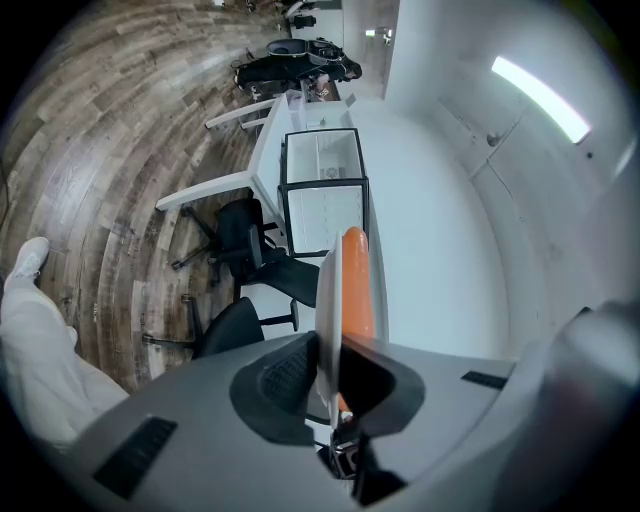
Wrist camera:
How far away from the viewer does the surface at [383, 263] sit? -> 1.29 m.
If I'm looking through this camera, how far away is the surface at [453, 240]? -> 1.31 m.
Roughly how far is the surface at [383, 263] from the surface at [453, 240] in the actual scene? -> 0.88 m.
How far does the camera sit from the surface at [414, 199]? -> 1.46 m.
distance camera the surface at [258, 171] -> 0.54 m.
